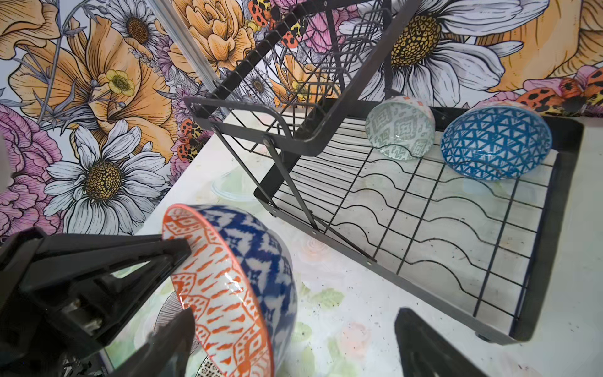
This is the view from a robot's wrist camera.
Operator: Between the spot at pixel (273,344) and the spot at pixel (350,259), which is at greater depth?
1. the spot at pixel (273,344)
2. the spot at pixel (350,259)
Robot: 2
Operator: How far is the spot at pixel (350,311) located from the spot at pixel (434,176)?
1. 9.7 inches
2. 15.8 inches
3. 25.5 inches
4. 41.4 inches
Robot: 1
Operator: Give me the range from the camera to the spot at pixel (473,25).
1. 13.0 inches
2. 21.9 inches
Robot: 1
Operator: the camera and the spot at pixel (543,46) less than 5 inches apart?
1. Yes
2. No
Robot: 2
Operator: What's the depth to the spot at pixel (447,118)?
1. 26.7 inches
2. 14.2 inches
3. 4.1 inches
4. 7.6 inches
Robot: 2
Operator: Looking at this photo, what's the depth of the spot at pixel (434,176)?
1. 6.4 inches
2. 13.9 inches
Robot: 2
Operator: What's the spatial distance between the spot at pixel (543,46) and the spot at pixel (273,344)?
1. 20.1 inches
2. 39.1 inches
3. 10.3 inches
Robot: 1
